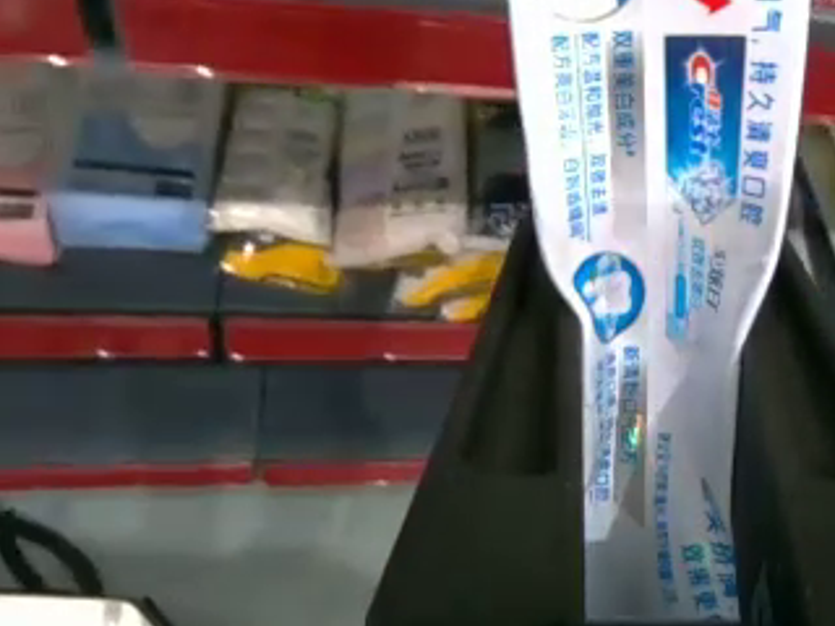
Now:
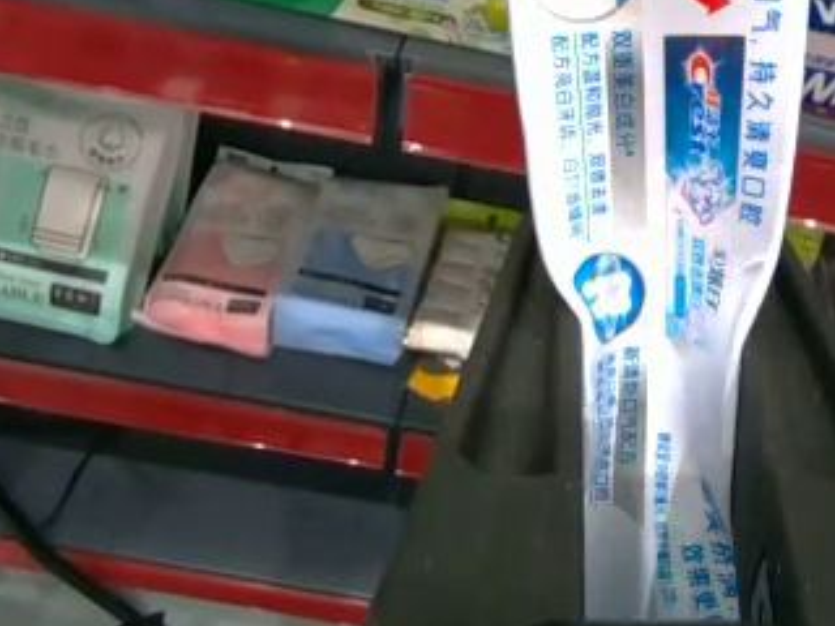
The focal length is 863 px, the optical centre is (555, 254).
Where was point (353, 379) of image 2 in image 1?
[160, 272]
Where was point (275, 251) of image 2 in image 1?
[39, 144]
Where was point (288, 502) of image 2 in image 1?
[128, 381]
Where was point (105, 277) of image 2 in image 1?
out of view
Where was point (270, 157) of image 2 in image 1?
hidden
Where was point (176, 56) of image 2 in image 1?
out of view
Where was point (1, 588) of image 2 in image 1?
out of view
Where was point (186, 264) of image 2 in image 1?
out of view
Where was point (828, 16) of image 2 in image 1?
out of view
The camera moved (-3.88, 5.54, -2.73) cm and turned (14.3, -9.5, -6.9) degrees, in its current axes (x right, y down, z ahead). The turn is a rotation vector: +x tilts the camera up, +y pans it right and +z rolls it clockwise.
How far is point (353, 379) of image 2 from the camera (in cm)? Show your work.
Match in image 1: (160, 272)
Lens distortion: small
Without the rotation = (160, 272) rotated by (-14.3, 9.5, 6.9) degrees = (302, 447)
Shift in y = 447 − 379 = 68 px
Pixels from centre = 447 − 254 = 193 px
Depth = (focal length × move down − pixels from centre × move ahead) ÷ shift = (863 × 5.54 − 193 × (-2.73)) ÷ 68 = (4781.02 − (-526.89)) ÷ 68 = 5307.91 ÷ 68 = 78.1 cm
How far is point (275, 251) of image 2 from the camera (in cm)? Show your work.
Match in image 1: (39, 144)
Lens distortion: small
Without the rotation = (39, 144) rotated by (-14.3, 9.5, 6.9) degrees = (223, 313)
Shift in y = 313 − 251 = 62 px
Pixels from centre = 313 − 254 = 59 px
Depth = (focal length × move down − pixels from centre × move ahead) ÷ shift = (863 × 5.54 − 59 × (-2.73)) ÷ 62 = (4781.02 − (-161.07)) ÷ 62 = 4942.09 ÷ 62 = 79.7 cm
